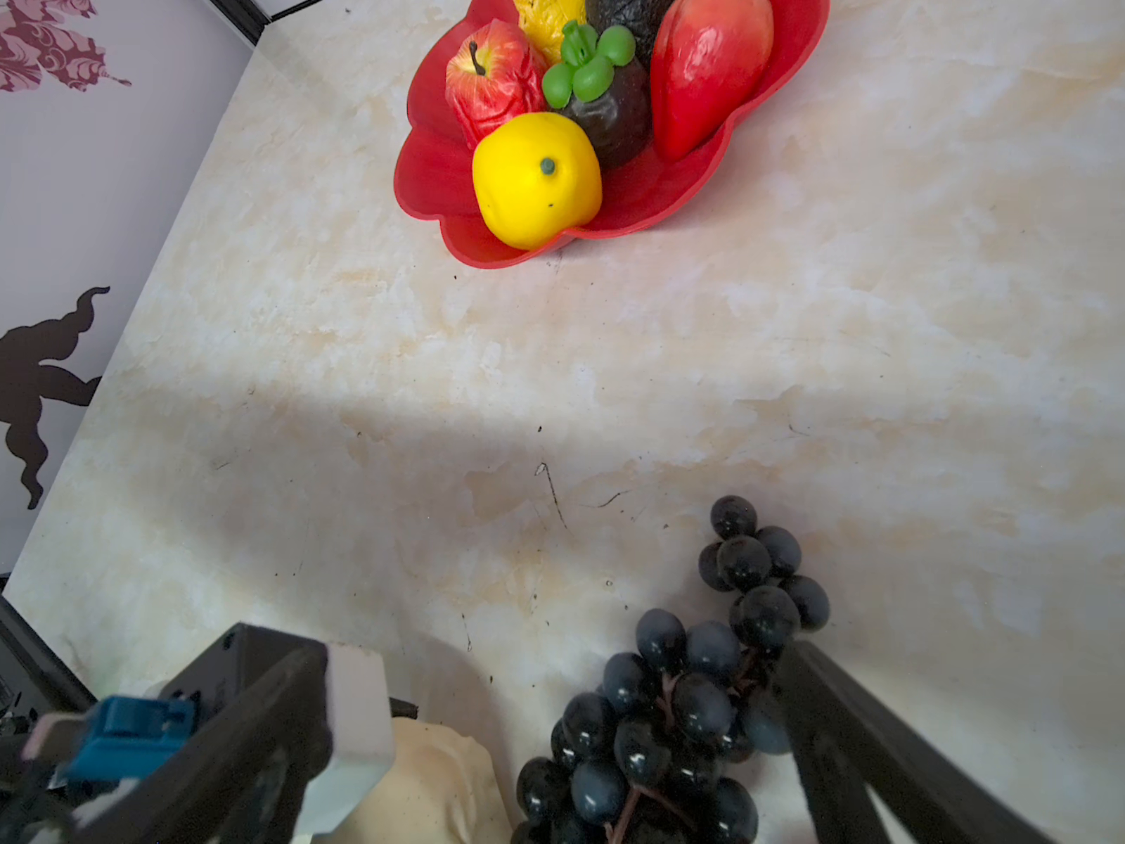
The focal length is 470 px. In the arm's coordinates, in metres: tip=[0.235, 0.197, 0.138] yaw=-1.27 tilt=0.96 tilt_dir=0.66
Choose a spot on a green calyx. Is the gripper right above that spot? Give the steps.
Green calyx: at (584, 74)
Where the gripper would land: (662, 656)
Offset right in the image ≈ -0.012 m
Offset up in the image ≈ 0.252 m
Image right, in the arm's axes = (cos(yaw), sin(yaw)) = (cos(-1.27), sin(-1.27)) = (0.296, -0.955)
Image up, in the arm's axes = (-sin(yaw), cos(yaw)) = (0.955, 0.296)
Move = offset right * image right + offset up * image up = -0.012 * (0.296, -0.955) + 0.252 * (0.955, 0.296) = (0.237, 0.086) m
New position = tip + move = (0.235, 0.197) + (0.237, 0.086) = (0.472, 0.283) m
Distance to move = sqrt(0.237^2 + 0.086^2) = 0.252 m
Lined up (within 0.02 m)? 0.252 >= 0.02, so no
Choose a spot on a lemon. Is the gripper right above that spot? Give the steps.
Lemon: at (537, 168)
Where the gripper would land: (662, 656)
Offset right in the image ≈ -0.031 m
Offset up in the image ≈ 0.189 m
Image right, in the arm's axes = (cos(yaw), sin(yaw)) = (cos(-1.27), sin(-1.27)) = (0.296, -0.955)
Image up, in the arm's axes = (-sin(yaw), cos(yaw)) = (0.955, 0.296)
Move = offset right * image right + offset up * image up = -0.031 * (0.296, -0.955) + 0.189 * (0.955, 0.296) = (0.171, 0.086) m
New position = tip + move = (0.235, 0.197) + (0.171, 0.086) = (0.406, 0.283) m
Distance to move = sqrt(0.171^2 + 0.086^2) = 0.191 m
Lined up (within 0.02 m)? 0.191 >= 0.02, so no
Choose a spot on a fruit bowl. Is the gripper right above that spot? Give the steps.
Fruit bowl: at (650, 177)
Where the gripper would land: (662, 656)
Offset right in the image ≈ 0.005 m, ignoring height (the point only appears left of the landing spot because of the viewpoint)
Offset up in the image ≈ 0.233 m
Image right, in the arm's axes = (cos(yaw), sin(yaw)) = (cos(-1.27), sin(-1.27)) = (0.296, -0.955)
Image up, in the arm's axes = (-sin(yaw), cos(yaw)) = (0.955, 0.296)
Move = offset right * image right + offset up * image up = 0.005 * (0.296, -0.955) + 0.233 * (0.955, 0.296) = (0.224, 0.064) m
New position = tip + move = (0.235, 0.197) + (0.224, 0.064) = (0.459, 0.261) m
Distance to move = sqrt(0.224^2 + 0.064^2) = 0.233 m
Lined up (within 0.02 m)? 0.233 >= 0.02, so no
